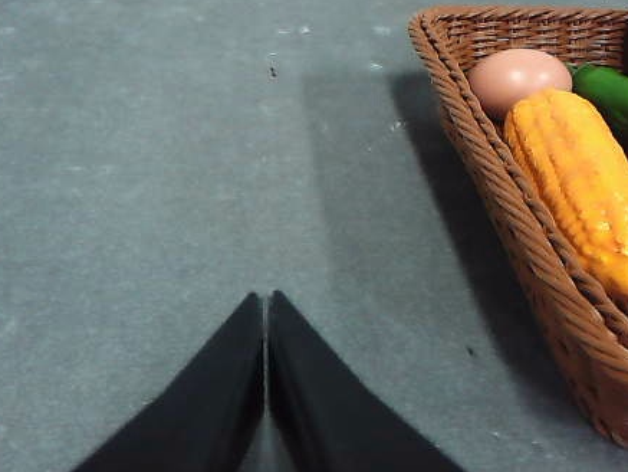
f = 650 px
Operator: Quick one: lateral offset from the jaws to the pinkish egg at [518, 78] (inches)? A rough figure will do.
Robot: 6 inches to the right.
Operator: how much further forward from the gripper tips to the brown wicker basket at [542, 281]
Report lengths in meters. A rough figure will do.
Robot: That'd be 0.09 meters.
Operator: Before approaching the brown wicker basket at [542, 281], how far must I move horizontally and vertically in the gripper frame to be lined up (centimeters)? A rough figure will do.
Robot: It's 9 centimeters to the right and 5 centimeters down in the gripper's frame.
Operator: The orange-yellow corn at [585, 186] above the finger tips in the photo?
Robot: Yes.
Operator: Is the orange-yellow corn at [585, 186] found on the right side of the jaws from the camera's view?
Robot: Yes
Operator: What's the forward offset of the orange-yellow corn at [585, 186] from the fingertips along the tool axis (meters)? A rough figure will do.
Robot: 0.14 meters more.
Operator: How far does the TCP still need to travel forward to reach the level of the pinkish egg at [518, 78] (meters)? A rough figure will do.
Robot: Approx. 0.27 meters.
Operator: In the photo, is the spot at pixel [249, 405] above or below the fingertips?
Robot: The spot at pixel [249, 405] appears below the fingertips in the photo.
